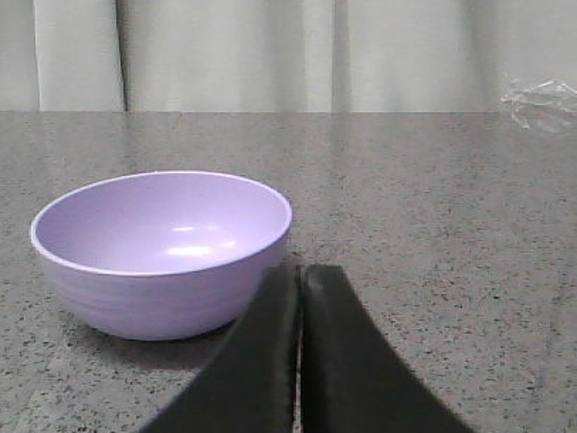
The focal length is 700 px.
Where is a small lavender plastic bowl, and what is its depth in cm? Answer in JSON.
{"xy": [155, 256], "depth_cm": 41.4}
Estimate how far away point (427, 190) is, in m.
0.577
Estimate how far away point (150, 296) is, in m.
0.316
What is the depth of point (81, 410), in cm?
31.3
